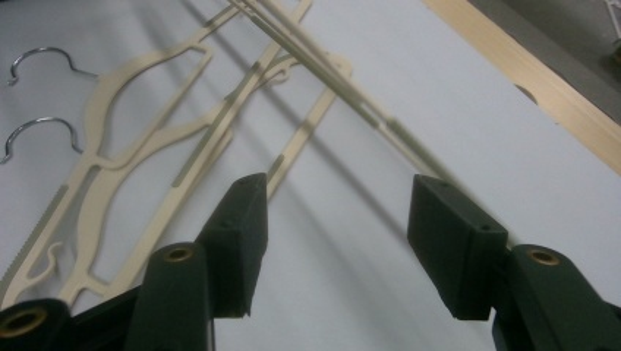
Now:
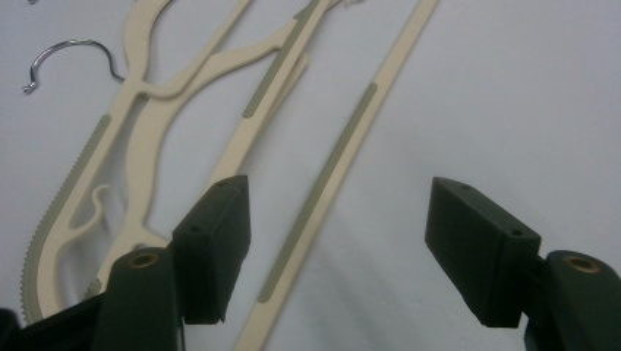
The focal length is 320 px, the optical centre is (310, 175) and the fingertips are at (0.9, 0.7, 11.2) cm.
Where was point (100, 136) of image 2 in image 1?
[58, 202]
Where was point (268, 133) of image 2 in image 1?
[191, 200]
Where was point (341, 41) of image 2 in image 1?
[261, 118]
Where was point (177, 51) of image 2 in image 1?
[127, 129]
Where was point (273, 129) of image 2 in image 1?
[195, 196]
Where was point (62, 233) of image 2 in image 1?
[21, 282]
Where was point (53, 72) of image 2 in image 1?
[24, 145]
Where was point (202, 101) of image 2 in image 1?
[143, 171]
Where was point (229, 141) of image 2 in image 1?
[159, 206]
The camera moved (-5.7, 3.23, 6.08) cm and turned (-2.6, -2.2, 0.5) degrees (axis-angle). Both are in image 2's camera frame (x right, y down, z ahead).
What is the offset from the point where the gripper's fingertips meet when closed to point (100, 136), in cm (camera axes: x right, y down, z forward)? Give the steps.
In image 1: (58, 202)
Lens distortion: small
With the camera's turn undone = (58, 202) rotated by (2.6, 2.2, -0.5) degrees = (78, 189)
Disparity in y = 189 − 136 = 53 px
Pixels from centre = 189 − 175 = 14 px
Depth = (focal length × move down − pixels from centre × move ahead) / disparity = (320 × 3.23 − 14 × 6.08) / 53 = (1033.6 − 85.12) / 53 = 948.48 / 53 = 17.9 cm
Right of the camera = (x − centre x) × depth / focal length = (100 − 310) × 17.9 / 320 = -11.7 cm
Down from the camera = (y − centre y) × depth / focal length = (136 − 175) × 17.9 / 320 = -2.2 cm
From the fingertips = (right, down, depth) − fingertips = (-11.7, -2.2, 17.9) − (0.9, 0.7, 11.2) = (-12.6, -2.9, 6.7) cm
If I closed now, would that point be between the fingertips? no
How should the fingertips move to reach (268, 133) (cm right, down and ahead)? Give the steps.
In image 1: (191, 200)
Lens distortion: small
With the camera's turn undone = (191, 200) rotated by (2.6, 2.2, -0.5) degrees = (205, 186)
Disparity in x = 205 − 268 = -63 px
Pixels from centre = 205 − 310 = -105 px
Depth = (focal length × move right − pixels from centre × move ahead) / disparity = (320 × (-5.7) − (-105) × 6.08) / (-63) = (-1824 − (-638.4)) / (-63) = -1185.6 / (-63) = 18.8 cm
Right of the camera = (x − centre x) × depth / focal length = (268 − 310) × 18.8 / 320 = -2.5 cm
Down from the camera = (y − centre y) × depth / focal length = (133 − 175) × 18.8 / 320 = -2.5 cm
From the fingertips = (right, down, depth) − fingertips = (-2.5, -2.5, 18.8) − (0.9, 0.7, 11.2) = (-3.4, -3.2, 7.6) cm
If I closed now, would that point be between the fingertips? no
